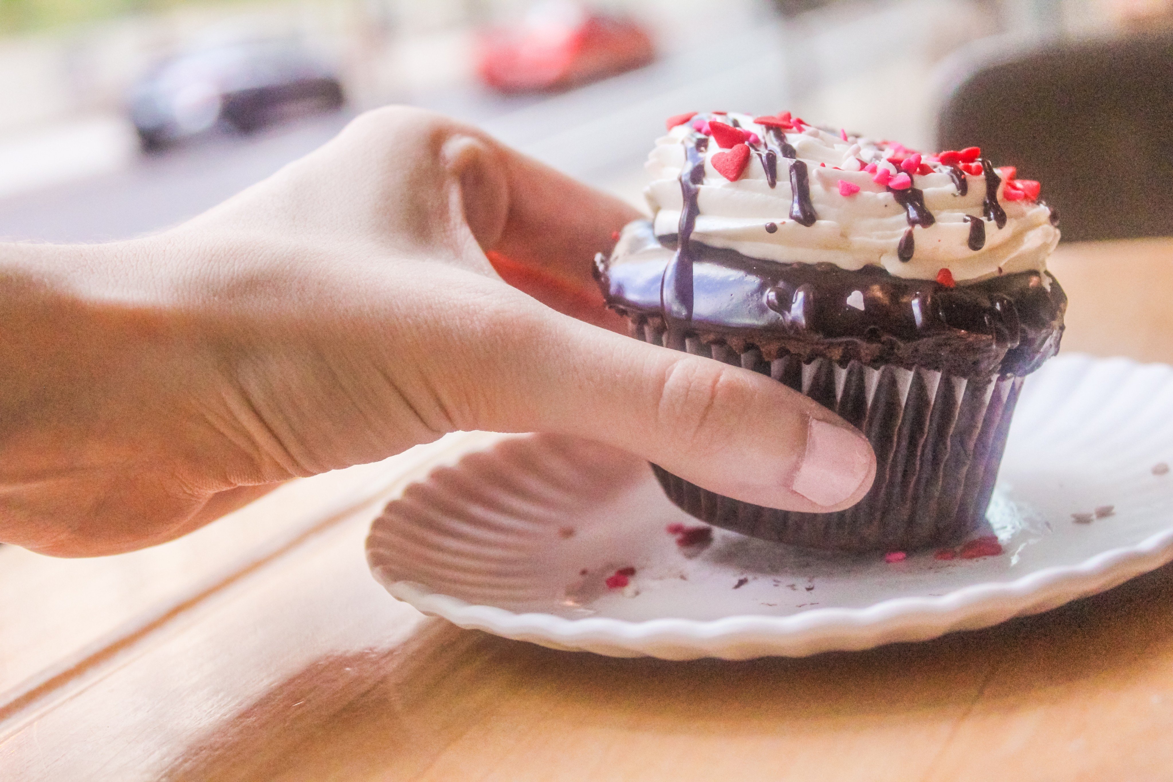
Prompt: From where this photo was taken, how far away is the dark cupcake liner @ <905, 442>?
Response: 23.8 centimetres

Prompt: From where this photo was taken, how far away is the chocolate ganache @ <828, 316>?
Response: 21.9 centimetres

Prompt: From where this photo was taken, how far away is the cupcake @ <849, 306>?
Response: 21.9 centimetres

Prompt: From where this photo was taken, how far away is the swirled whipped cream?
Response: 22.6 centimetres

